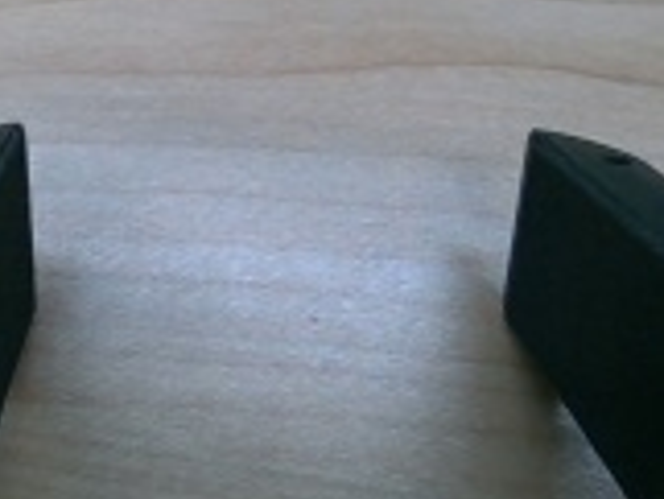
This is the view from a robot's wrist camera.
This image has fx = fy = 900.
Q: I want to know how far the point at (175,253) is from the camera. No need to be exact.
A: Approx. 11 cm
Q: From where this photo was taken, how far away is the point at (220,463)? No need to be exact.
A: Approx. 10 cm
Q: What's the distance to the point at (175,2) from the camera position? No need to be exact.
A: Approx. 12 cm
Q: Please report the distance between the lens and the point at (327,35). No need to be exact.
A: Approx. 13 cm
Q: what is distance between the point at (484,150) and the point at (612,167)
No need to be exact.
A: Approx. 3 cm
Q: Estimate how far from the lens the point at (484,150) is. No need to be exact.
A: Approx. 12 cm
